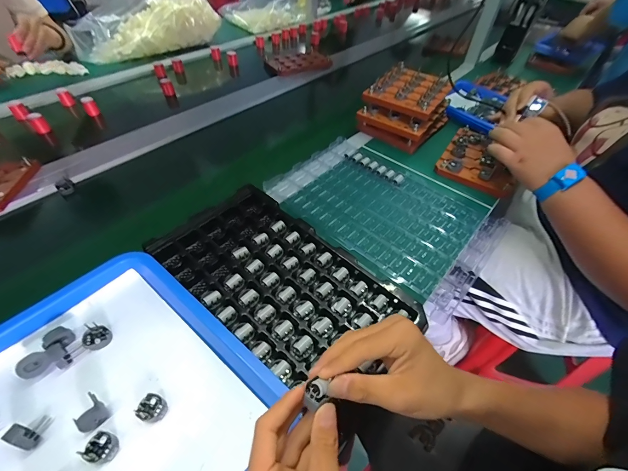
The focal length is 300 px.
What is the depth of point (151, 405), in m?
0.312
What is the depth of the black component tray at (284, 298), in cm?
42.0
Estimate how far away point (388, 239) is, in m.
0.522
